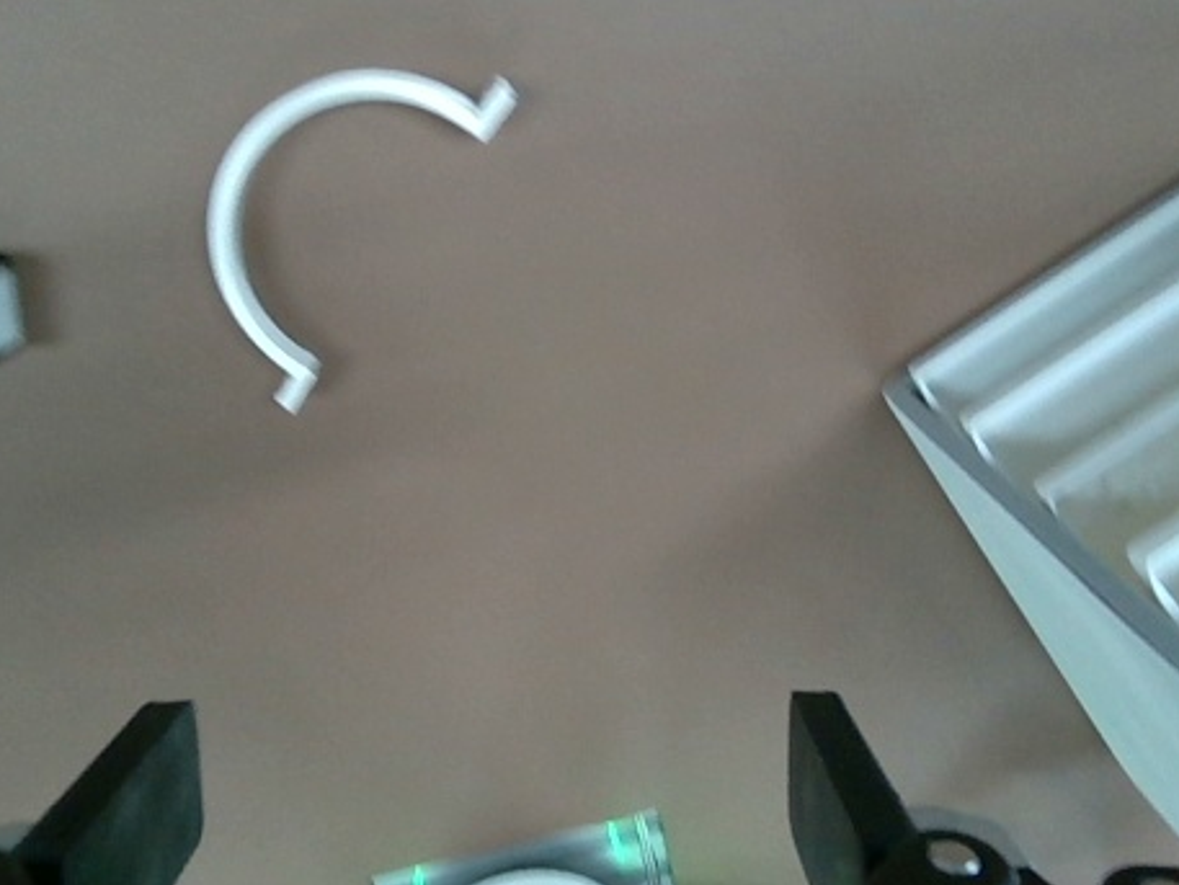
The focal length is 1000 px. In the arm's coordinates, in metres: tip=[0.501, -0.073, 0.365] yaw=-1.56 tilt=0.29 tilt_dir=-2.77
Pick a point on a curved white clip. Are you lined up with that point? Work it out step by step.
Curved white clip: at (344, 89)
Going straight down, the gripper lands at: (463, 208)
Gap right in the picture ~ -0.053 m
Gap up in the picture ~ 0.062 m
Picture right, in the arm's axes = (cos(yaw), sin(yaw)) = (cos(-1.56), sin(-1.56)) = (0.011, -1.000)
Picture up, in the arm's axes = (-sin(yaw), cos(yaw)) = (1.000, 0.011)
Move = gap right * picture right + gap up * picture up = -0.053 * (0.011, -1.000) + 0.062 * (1.000, 0.011) = (0.061, 0.054) m
New position = tip + move = (0.501, -0.073) + (0.061, 0.054) = (0.562, -0.019) m
Distance to move = sqrt(0.061**2 + 0.054**2) = 0.081 m
Lined up (within 0.02 m)? 0.081 >= 0.02, so no
